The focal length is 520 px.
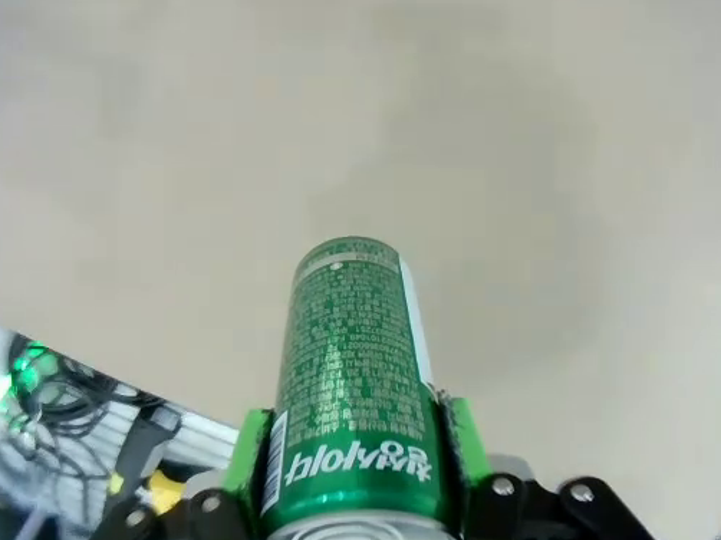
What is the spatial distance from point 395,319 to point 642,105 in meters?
0.261

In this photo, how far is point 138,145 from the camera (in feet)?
1.073

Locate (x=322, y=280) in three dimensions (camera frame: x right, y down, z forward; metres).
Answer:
(-0.014, 0.004, 0.188)

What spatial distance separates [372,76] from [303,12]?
6.0 cm

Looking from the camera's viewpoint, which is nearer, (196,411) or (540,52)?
(540,52)

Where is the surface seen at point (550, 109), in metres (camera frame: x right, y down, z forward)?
(0.124, -0.106, 0.312)

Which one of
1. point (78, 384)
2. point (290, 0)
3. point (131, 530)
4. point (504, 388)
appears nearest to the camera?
point (131, 530)

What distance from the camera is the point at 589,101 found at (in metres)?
0.308

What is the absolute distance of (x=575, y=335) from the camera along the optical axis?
382 mm

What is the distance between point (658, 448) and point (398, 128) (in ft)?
1.303

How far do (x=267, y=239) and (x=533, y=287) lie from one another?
0.638ft

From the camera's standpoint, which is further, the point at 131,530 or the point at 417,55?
the point at 417,55

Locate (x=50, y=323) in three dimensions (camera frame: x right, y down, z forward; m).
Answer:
(-0.266, 0.044, 0.388)

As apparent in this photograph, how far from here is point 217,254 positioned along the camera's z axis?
360 millimetres

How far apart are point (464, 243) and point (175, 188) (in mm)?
203

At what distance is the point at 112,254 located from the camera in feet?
1.184

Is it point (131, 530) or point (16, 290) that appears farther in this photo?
point (16, 290)

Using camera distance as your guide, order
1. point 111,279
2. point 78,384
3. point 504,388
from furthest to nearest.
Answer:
point 78,384, point 504,388, point 111,279

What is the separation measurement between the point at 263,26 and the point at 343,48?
2.06 inches

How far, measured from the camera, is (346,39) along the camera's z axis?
299 millimetres

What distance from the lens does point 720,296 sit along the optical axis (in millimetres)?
363

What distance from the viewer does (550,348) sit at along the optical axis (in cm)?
38.7

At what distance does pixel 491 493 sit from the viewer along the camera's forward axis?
108mm
